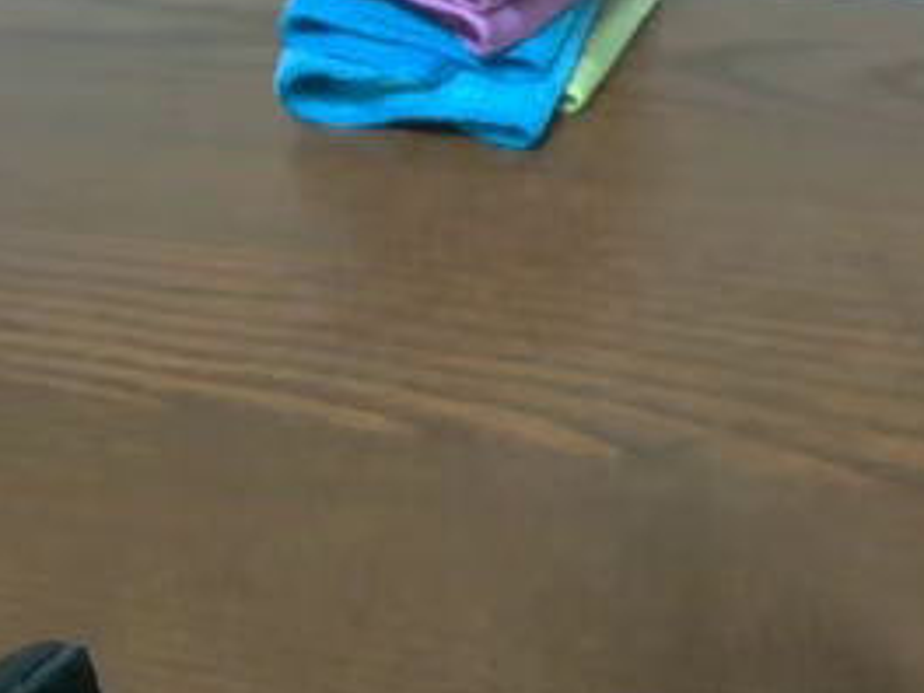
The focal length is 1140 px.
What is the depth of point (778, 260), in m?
0.407
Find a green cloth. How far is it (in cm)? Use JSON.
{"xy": [603, 43], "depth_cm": 51.2}
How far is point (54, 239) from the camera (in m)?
0.406
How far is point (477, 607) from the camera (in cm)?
28.8
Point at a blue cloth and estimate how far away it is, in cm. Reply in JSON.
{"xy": [379, 71], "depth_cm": 45.2}
